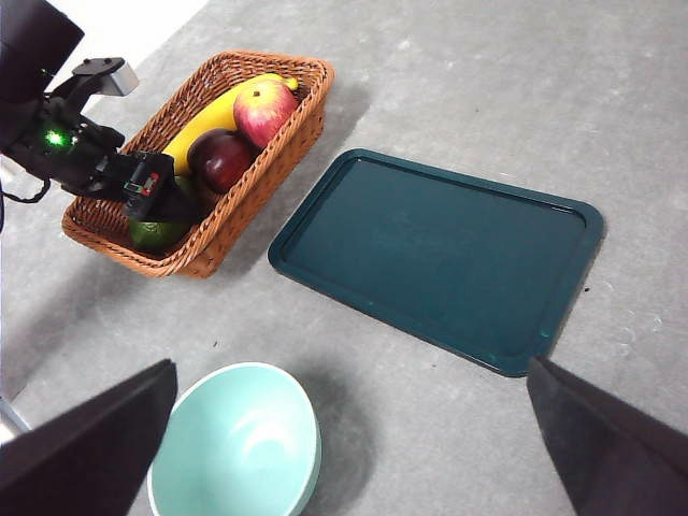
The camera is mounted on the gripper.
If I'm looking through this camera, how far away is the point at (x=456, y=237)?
42.5 cm
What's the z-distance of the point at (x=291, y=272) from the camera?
45.4 cm
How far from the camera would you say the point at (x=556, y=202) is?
40.9 cm
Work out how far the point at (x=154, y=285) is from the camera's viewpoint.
50.4 cm
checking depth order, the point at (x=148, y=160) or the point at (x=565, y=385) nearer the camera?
The point at (x=565, y=385)
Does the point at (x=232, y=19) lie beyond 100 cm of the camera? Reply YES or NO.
NO
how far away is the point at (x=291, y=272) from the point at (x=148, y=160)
15.9 cm
